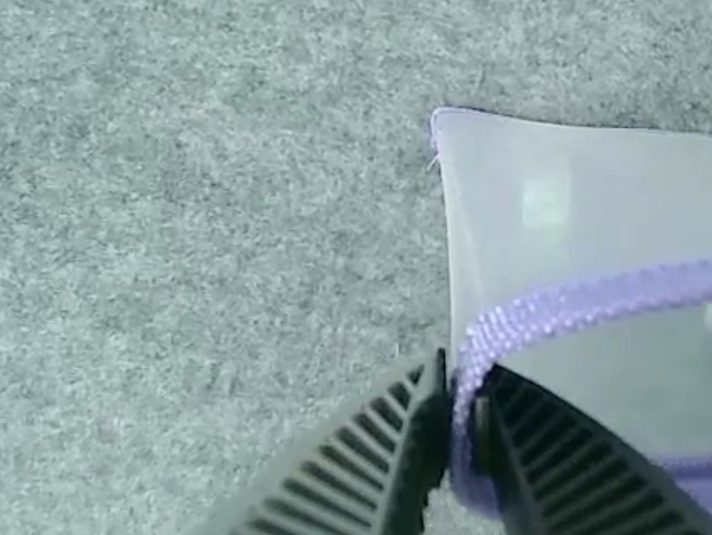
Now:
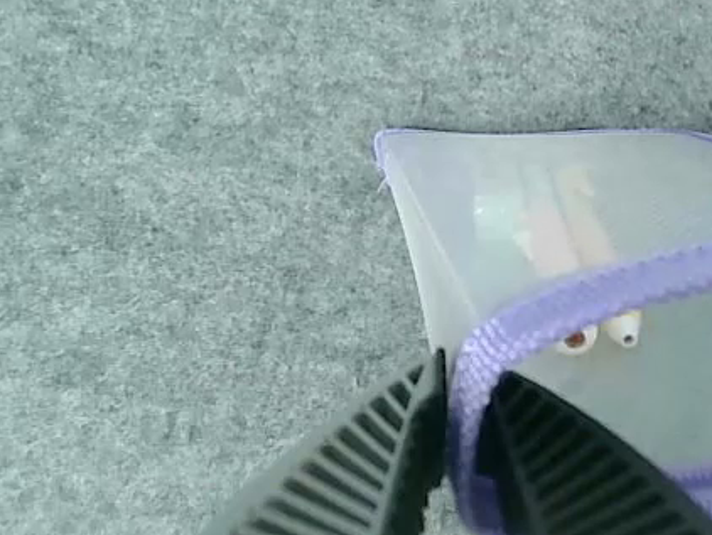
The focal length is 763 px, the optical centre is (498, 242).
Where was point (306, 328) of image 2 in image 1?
[353, 292]
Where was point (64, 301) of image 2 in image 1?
[120, 246]
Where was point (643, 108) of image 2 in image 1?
[694, 105]
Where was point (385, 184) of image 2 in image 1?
[437, 160]
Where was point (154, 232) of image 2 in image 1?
[212, 187]
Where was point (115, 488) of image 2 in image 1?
[154, 434]
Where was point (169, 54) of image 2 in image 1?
[241, 18]
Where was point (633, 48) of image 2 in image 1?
[687, 47]
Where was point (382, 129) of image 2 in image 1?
[440, 105]
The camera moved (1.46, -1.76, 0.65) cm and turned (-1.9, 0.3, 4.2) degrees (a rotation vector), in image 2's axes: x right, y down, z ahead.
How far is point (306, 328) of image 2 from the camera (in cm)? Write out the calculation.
Same point in image 1: (353, 292)
Lens distortion: small
Corrected for the turn = (353, 292) rotated by (1.9, -0.3, -4.2) degrees = (352, 277)
Shift in y = 277 - 328 = -51 px
Pixels from centre = 277 - 242 = 35 px
Depth = (focal length × move down - pixels from centre × move ahead) / shift = (763 × (-1.76) - 35 × 0.65) / (-51) = (-1342.88 - 22.75) / (-51) = -1365.63 / (-51) = 26.8 cm
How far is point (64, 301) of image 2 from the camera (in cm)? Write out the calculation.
Same point in image 1: (120, 246)
Lens distortion: small
Corrected for the turn = (120, 246) rotated by (1.9, -0.3, -4.2) degrees = (115, 249)
Shift in y = 249 - 301 = -52 px
Pixels from centre = 249 - 242 = 7 px
Depth = (focal length × move down - pixels from centre × move ahead) / shift = (763 × (-1.76) - 7 × 0.65) / (-52) = (-1342.88 - 4.55) / (-52) = -1347.43 / (-52) = 25.9 cm
